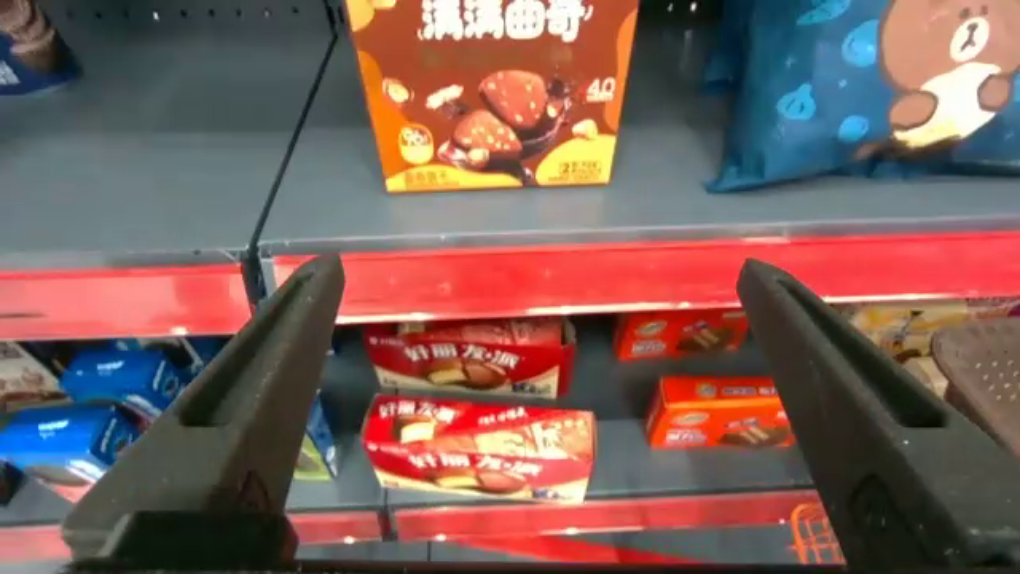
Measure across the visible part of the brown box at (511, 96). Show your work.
Actual span ≈ 13.4 cm
Edge pixels: (365, 96), (622, 96)
Span in pixels = 622 - 365 = 257 px
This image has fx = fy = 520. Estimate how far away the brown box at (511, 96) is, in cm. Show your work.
Depth = focal length * actual span / span in pixels = 520 * 13.4 / 257 = 27.1 cm
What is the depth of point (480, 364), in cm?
65.3
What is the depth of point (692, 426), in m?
0.613
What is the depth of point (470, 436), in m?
0.547
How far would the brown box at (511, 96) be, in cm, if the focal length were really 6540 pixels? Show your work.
Depth = focal length * actual span / span in pixels = 6540 * 13.4 / 257 = 341.0 cm
